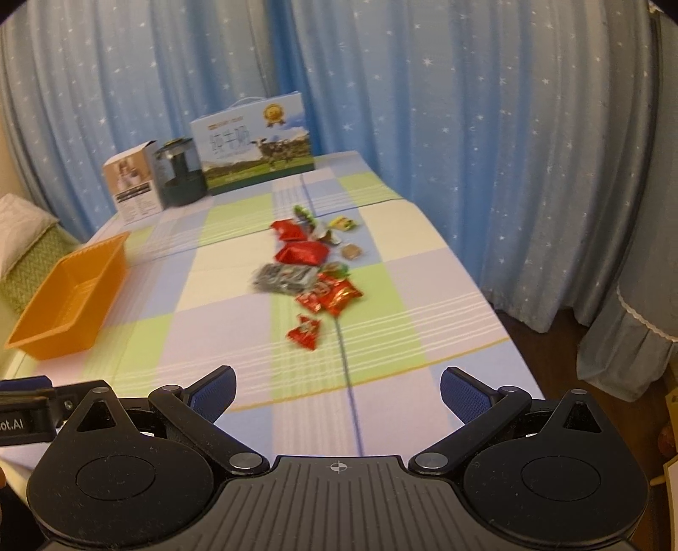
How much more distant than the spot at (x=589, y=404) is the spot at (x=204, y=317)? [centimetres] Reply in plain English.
I'd say 31.5 cm.
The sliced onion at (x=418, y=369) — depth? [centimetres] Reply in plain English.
I can't tell, because I don't see any sliced onion.
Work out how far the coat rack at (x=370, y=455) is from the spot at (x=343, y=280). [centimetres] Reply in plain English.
I'd need a view that shows the coat rack, and this one doesn't.
